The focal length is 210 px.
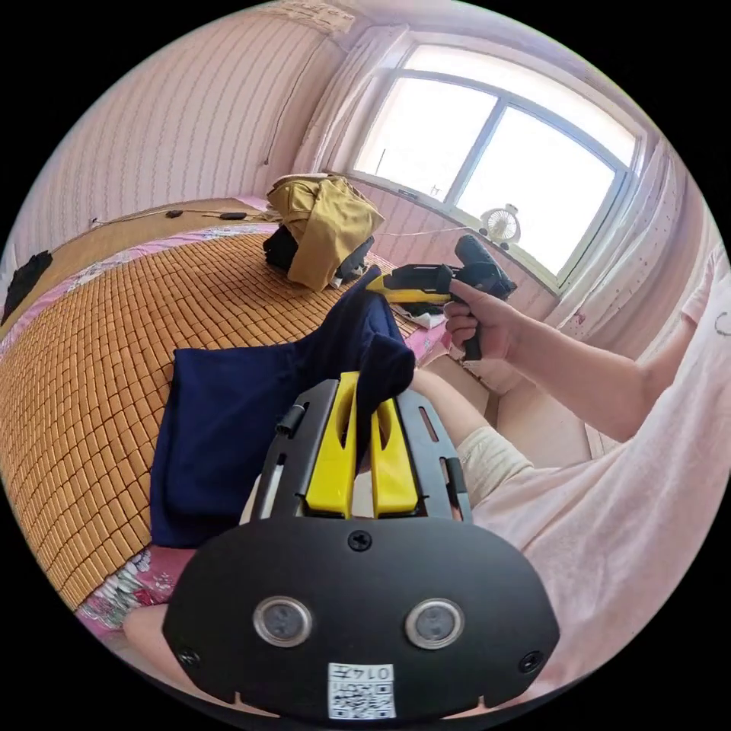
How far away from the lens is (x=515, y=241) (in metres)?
1.10

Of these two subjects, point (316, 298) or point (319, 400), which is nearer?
point (319, 400)

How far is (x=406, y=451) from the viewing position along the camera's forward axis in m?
0.08

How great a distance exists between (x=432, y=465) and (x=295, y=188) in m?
0.69

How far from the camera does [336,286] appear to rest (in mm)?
669

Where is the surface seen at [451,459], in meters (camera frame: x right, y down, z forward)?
(0.031, 0.033, 0.074)

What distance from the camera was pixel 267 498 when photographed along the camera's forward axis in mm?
59

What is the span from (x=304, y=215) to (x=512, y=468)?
686 mm

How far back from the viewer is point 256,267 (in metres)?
0.61

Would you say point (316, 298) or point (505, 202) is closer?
point (316, 298)

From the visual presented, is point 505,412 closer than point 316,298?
No

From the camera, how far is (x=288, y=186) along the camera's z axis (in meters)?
0.44

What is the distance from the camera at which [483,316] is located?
231 mm

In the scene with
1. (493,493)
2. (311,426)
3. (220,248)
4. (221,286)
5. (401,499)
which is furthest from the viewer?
(220,248)

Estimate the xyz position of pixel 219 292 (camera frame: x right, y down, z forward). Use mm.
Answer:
(-397, -210, 464)

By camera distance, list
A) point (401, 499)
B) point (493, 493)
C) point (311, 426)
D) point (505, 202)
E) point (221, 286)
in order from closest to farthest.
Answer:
point (401, 499), point (311, 426), point (493, 493), point (221, 286), point (505, 202)

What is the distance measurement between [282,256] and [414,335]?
0.49 meters

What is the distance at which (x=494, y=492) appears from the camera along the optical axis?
0.713 feet

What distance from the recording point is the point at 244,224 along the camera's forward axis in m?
0.87

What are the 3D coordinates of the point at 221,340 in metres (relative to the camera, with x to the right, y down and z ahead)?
(-0.303, -0.064, 0.374)

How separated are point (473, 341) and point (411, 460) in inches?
8.82

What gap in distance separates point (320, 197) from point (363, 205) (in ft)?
0.48

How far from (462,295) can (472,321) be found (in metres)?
0.03
